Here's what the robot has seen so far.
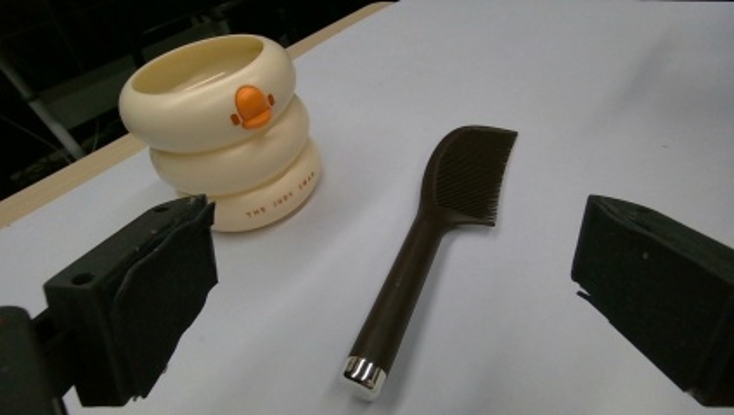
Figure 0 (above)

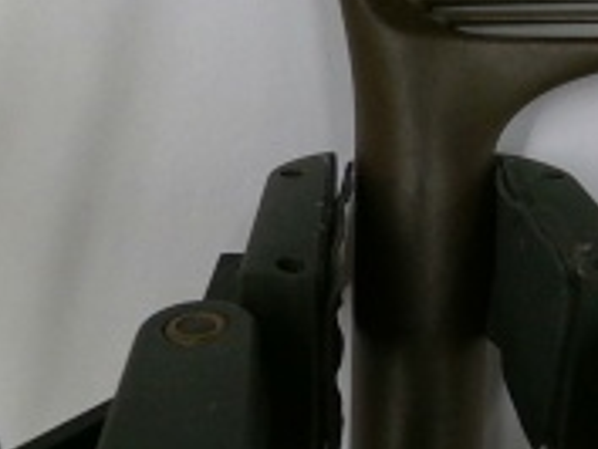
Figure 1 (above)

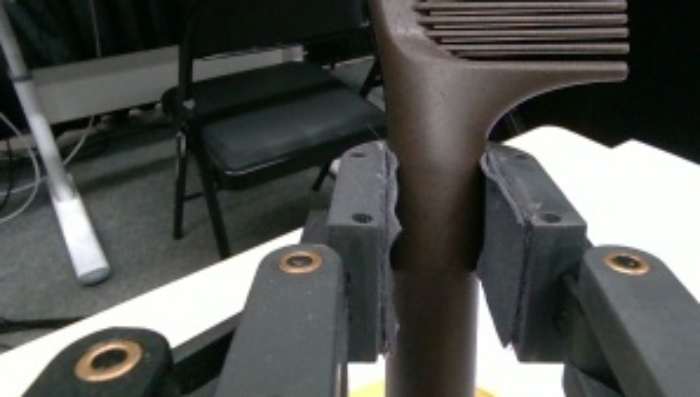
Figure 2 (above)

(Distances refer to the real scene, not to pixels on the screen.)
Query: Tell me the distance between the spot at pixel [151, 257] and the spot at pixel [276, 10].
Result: 0.826 m
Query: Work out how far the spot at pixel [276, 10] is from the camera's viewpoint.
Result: 0.823 m
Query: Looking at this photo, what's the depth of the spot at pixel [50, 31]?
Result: 1.549 m
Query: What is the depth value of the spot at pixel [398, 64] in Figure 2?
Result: 0.098 m
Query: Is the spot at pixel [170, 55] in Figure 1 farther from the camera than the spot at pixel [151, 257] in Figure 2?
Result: Nope
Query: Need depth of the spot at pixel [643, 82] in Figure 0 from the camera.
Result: 0.311 m
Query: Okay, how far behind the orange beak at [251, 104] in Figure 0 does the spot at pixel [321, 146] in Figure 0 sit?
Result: 0.116 m
